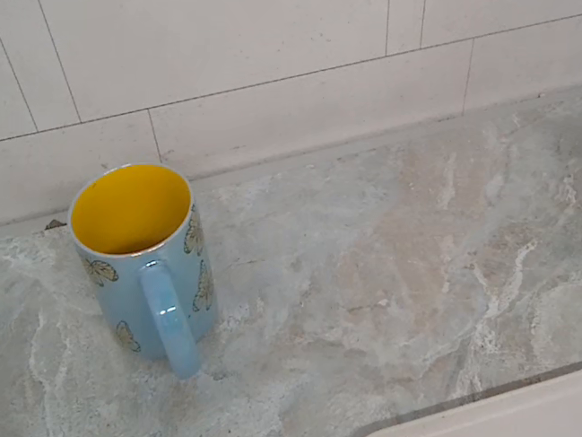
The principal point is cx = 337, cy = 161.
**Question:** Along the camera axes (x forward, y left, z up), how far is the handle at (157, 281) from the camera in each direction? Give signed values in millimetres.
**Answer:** (376, 96, -47)

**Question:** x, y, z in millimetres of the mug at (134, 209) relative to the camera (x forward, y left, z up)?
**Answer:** (442, 130, -6)

